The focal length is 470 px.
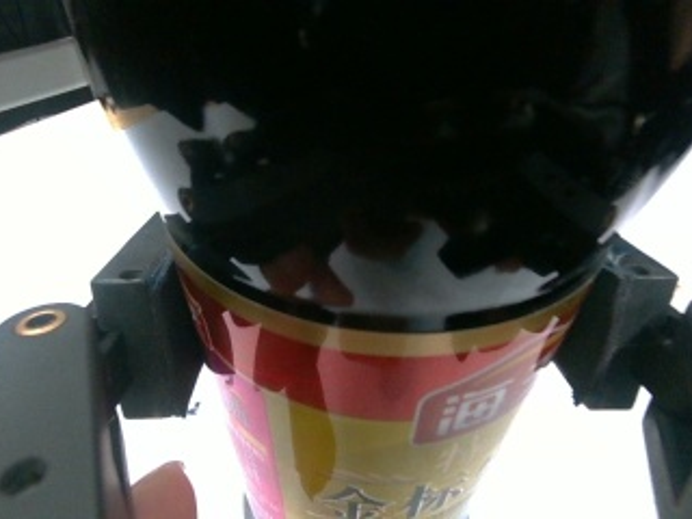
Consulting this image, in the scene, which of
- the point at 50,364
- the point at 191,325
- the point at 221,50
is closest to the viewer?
the point at 221,50

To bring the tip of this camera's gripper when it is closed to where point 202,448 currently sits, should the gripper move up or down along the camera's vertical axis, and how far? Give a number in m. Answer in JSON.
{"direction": "down", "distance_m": 0.089}

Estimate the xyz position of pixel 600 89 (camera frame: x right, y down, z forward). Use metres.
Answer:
(0.024, -0.016, 0.044)

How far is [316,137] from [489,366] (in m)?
0.045

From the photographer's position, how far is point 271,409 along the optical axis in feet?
0.260

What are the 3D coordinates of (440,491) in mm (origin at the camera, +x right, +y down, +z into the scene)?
(18, 45, 90)

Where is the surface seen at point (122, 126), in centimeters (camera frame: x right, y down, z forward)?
(-2.7, -1.6, 5.6)

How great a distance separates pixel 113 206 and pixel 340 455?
0.387 m

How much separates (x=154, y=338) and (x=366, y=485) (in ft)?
0.153

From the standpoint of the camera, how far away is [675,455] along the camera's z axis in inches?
2.82

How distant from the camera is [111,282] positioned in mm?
76

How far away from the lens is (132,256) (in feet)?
0.278

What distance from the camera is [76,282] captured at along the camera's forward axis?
28.7cm

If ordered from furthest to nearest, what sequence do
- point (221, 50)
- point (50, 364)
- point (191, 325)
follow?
point (191, 325) > point (50, 364) > point (221, 50)

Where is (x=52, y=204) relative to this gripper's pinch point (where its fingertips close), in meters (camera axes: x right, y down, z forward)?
(-0.236, -0.045, 0.247)

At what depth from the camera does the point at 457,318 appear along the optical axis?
0.207ft

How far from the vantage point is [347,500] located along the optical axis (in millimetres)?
90

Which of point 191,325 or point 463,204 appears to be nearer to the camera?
point 463,204

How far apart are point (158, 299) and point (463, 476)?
66 mm

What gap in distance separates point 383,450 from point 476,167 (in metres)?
0.054

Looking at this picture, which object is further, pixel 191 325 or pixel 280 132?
pixel 191 325

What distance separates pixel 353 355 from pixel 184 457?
0.607ft

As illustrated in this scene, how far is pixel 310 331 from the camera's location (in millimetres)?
65

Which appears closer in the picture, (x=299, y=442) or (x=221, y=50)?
(x=221, y=50)

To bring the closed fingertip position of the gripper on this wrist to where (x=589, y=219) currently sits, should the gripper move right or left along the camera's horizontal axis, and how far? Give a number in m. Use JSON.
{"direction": "right", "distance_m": 0.020}

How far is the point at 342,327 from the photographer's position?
6.4cm

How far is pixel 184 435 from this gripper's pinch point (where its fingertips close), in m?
0.167
